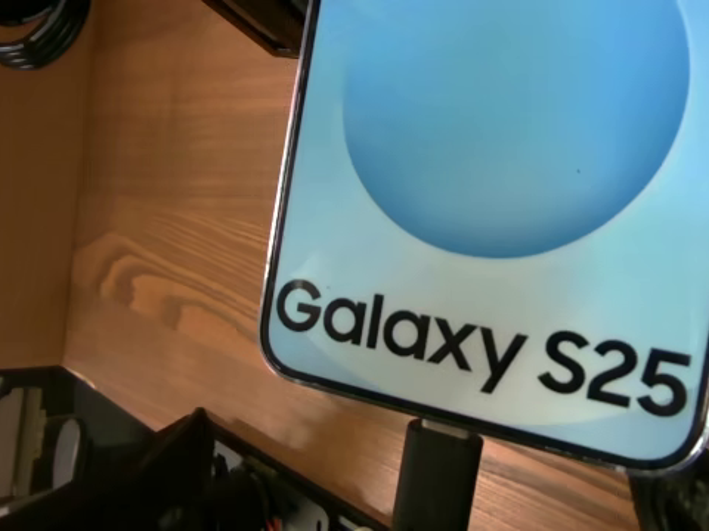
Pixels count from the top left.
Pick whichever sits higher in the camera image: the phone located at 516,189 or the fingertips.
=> the phone located at 516,189
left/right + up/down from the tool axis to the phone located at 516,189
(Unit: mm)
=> right: 14mm, then up: 52mm
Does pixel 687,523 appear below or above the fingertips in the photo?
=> below
